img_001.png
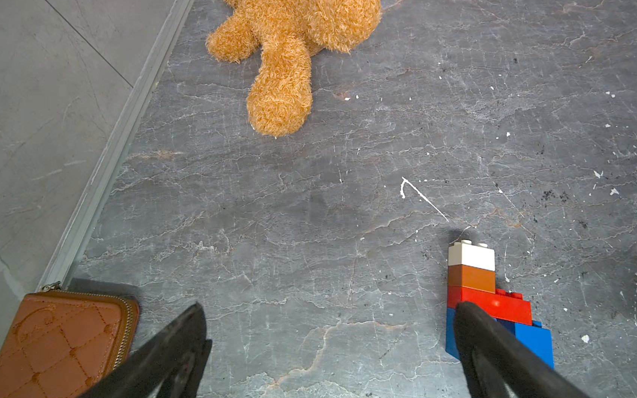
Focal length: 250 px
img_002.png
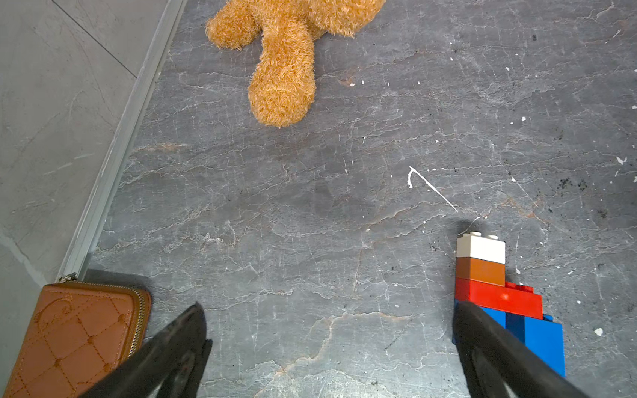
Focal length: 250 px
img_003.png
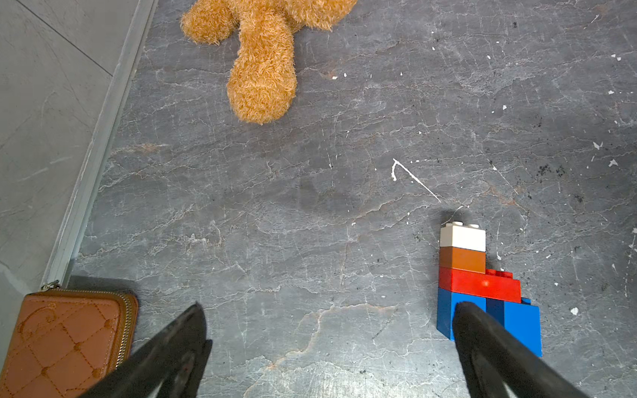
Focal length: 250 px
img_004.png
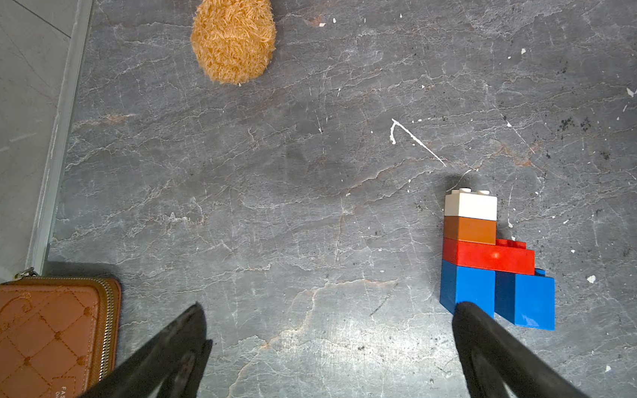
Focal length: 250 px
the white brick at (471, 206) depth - 21 cm.
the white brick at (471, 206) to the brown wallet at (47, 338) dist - 38 cm.
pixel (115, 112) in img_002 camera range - 38 cm.
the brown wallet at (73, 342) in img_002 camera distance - 25 cm.
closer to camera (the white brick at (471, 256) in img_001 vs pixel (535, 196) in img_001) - The white brick at (471, 256) in img_001.
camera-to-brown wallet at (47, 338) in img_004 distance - 24 cm.
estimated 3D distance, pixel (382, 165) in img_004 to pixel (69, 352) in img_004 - 32 cm.
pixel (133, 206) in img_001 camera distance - 31 cm.
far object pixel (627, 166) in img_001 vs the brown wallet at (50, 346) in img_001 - Pixel (627, 166) in img_001.
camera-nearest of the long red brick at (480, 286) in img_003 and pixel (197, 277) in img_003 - The long red brick at (480, 286) in img_003.
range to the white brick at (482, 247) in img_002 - 23 cm.
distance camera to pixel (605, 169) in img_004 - 23 cm.
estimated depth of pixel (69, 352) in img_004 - 24 cm.
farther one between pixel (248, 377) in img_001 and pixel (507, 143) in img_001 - Pixel (507, 143) in img_001.
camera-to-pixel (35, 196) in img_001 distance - 31 cm.
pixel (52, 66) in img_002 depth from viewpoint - 30 cm.
